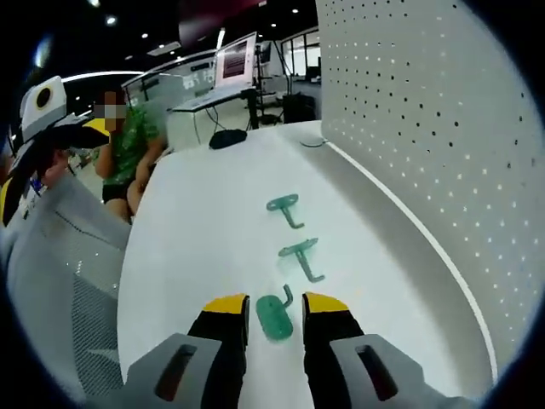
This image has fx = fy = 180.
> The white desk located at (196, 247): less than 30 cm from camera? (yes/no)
yes
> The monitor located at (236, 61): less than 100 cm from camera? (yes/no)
yes
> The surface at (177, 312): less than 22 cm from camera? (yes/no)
yes
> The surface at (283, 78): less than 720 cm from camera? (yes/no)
yes
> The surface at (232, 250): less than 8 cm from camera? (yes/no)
no
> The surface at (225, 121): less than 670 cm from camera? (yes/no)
yes
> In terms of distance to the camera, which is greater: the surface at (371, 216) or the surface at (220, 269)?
the surface at (371, 216)
